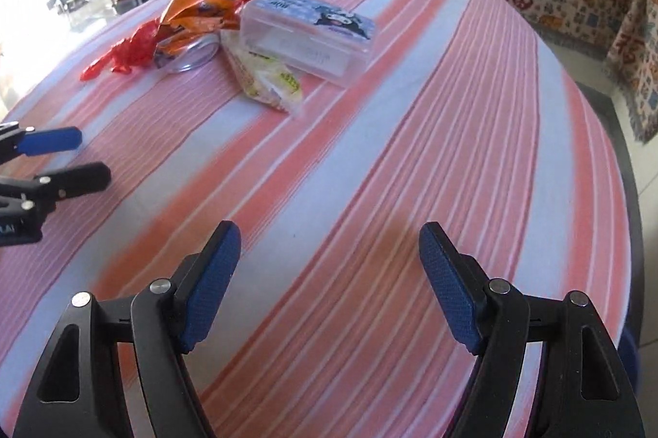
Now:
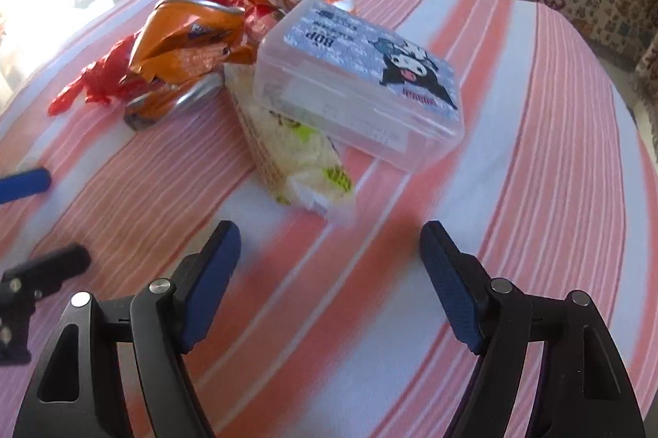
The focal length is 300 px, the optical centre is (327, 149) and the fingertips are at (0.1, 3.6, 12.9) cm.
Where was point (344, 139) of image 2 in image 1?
[298, 65]
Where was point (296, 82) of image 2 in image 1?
[265, 28]
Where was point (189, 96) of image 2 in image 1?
[198, 43]
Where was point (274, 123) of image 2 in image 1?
[251, 56]
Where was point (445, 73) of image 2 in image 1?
[368, 25]
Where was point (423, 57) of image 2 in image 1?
[352, 16]
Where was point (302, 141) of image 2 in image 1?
[268, 61]
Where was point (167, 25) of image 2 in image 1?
[185, 2]
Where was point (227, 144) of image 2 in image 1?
[223, 81]
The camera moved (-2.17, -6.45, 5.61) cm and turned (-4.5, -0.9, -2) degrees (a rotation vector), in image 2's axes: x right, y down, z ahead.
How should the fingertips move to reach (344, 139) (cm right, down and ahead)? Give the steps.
Match in image 1: (298, 65)
Lens distortion: small
With the camera's turn undone = (298, 65) rotated by (4.5, 0.9, 2) degrees = (306, 38)
Shift in y = 38 - 139 = -101 px
Pixels from centre = 38 - 149 = -111 px
Depth = (focal length * move down - pixels from centre * move ahead) / shift = (300 * (-6.45) - (-111) * 5.61) / (-101) = (-1935 - (-622.71)) / (-101) = -1312.29 / (-101) = 13.0 cm
Right of the camera = (x - centre x) * depth / focal length = (344 - 327) * 13.0 / 300 = 0.7 cm
Down from the camera = (y - centre y) * depth / focal length = (139 - 149) * 13.0 / 300 = -0.4 cm
From the fingertips = (right, down, depth) - fingertips = (0.7, -0.4, 13.0) - (0.1, 3.6, 12.9) = (0.6, -4.0, 0.1) cm
Is that point where the fingertips would close? no
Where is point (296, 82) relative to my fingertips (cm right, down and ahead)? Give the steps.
Match in image 1: (265, 28)
Lens distortion: too large to triangulate
Estimated depth ≈ 11.2 cm
Right of the camera = (x - centre x) * depth / focal length = (296 - 327) * 11.2 / 300 = -1.2 cm
Down from the camera = (y - centre y) * depth / focal length = (82 - 149) * 11.2 / 300 = -2.5 cm
From the fingertips = (right, down, depth) - fingertips = (-1.2, -2.5, 11.2) - (0.1, 3.6, 12.9) = (-1.3, -6.1, -1.7) cm
Is that point where the fingertips would close? no
